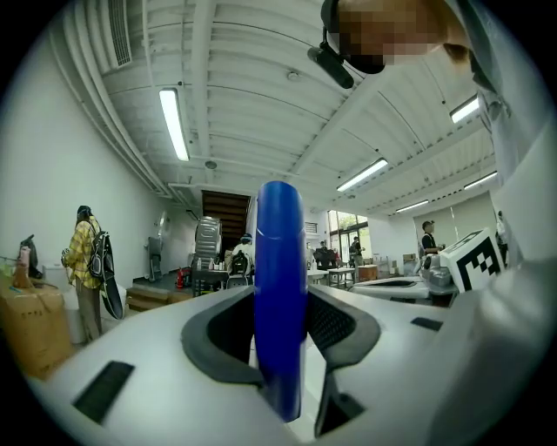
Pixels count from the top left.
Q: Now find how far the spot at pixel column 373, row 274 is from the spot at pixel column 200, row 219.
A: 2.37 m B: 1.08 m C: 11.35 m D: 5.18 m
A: D
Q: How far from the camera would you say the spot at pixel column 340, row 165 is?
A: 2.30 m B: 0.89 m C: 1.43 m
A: A
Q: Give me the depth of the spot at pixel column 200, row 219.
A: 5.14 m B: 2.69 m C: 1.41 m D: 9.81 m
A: B
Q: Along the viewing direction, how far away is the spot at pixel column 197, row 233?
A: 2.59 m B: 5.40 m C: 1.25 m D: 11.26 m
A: A
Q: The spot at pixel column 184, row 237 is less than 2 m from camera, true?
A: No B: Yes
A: A
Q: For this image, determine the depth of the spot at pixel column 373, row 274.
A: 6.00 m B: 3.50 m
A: B
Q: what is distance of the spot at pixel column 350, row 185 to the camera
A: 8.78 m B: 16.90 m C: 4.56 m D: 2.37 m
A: D
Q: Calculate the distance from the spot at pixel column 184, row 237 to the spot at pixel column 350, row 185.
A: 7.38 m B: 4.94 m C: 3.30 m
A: B
